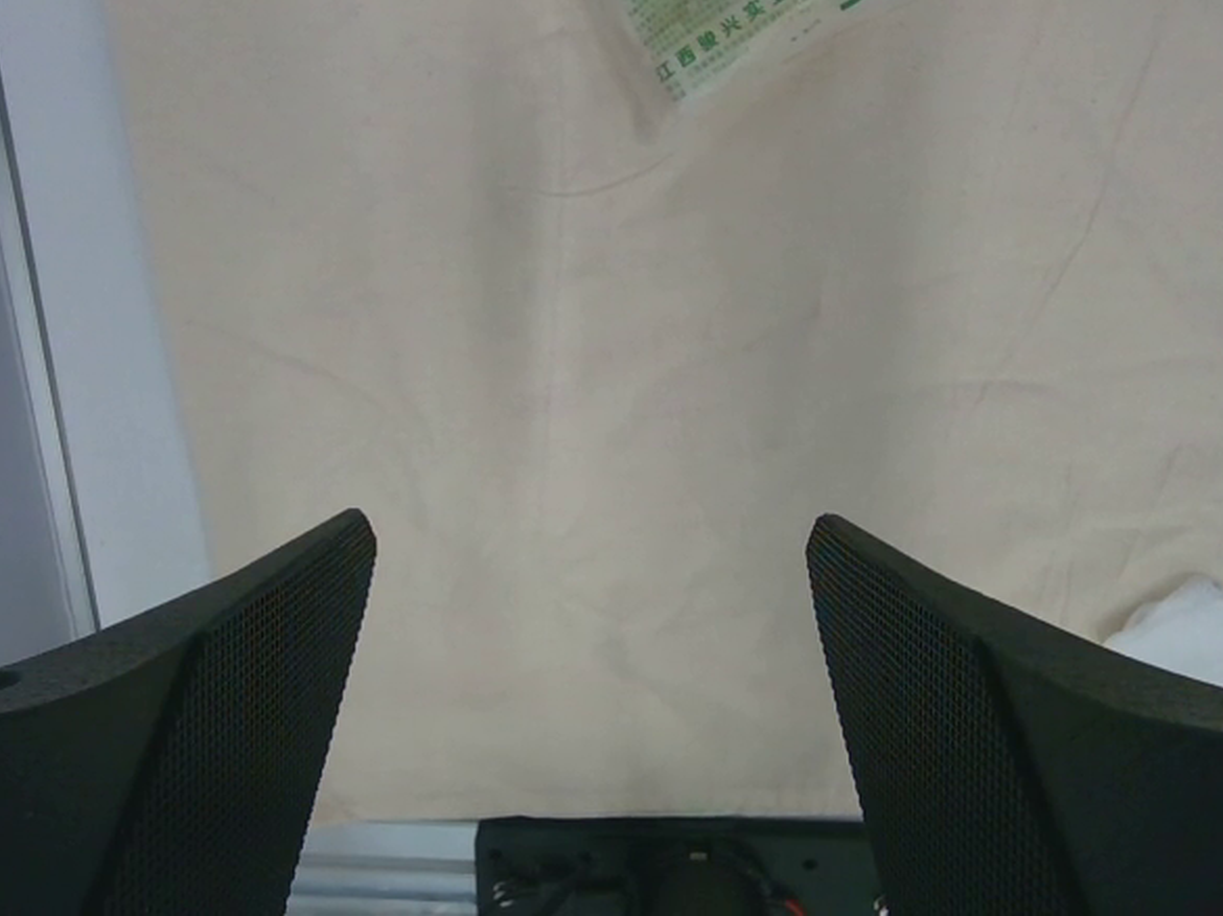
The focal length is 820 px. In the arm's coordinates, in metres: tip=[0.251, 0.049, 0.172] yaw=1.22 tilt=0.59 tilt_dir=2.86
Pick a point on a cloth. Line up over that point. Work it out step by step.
Cloth: pixel (922, 298)
Where the gripper would land: (611, 358)
Offset right in the picture ~ 0.110 m
Offset up in the picture ~ 0.024 m
Picture right, in the arm's axes = (cos(yaw), sin(yaw)) = (cos(1.22), sin(1.22)) = (0.344, 0.939)
Picture up, in the arm's axes = (-sin(yaw), cos(yaw)) = (-0.939, 0.344)
Move = offset right * picture right + offset up * picture up = 0.110 * (0.344, 0.939) + 0.024 * (-0.939, 0.344) = (0.015, 0.112) m
Goal = tip + move = (0.251, 0.049) + (0.015, 0.112) = (0.266, 0.161) m
Length of the move = sqrt(0.015**2 + 0.112**2) = 0.113 m
Already lined up (within 0.02 m)? 0.113 >= 0.02, so no
